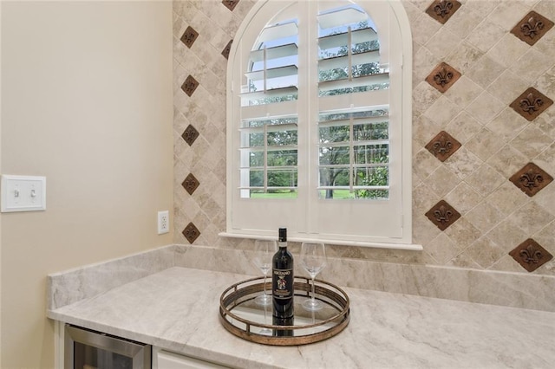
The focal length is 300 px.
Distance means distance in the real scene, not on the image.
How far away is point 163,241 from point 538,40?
1.84 meters

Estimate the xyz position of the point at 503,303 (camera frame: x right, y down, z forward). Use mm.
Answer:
(832, 439, 1106)

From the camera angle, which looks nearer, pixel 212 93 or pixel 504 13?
pixel 504 13

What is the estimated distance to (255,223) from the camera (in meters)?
1.49

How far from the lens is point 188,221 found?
1.65 m

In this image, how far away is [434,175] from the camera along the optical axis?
3.97ft

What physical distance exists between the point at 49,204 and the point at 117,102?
1.73 ft

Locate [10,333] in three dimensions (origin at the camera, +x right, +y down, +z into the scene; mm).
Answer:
(-861, 483, 969)

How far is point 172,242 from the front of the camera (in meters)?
1.68

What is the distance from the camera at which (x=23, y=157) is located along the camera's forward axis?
1004mm

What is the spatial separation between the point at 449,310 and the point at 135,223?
1.37 meters

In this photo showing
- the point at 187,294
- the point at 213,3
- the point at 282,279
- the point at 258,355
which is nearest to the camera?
the point at 258,355

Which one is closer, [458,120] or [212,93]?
[458,120]

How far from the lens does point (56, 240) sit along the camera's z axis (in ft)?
3.61

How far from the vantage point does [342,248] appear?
1.34m

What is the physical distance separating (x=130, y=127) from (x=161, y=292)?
0.77m

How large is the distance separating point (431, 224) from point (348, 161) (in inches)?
16.6

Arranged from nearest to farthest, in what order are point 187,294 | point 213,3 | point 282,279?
1. point 282,279
2. point 187,294
3. point 213,3

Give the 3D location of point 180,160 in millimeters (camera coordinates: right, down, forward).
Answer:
(-539, -133, 1674)

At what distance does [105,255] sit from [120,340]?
17.3 inches

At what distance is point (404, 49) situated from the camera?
4.06 ft

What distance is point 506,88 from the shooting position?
3.65 feet
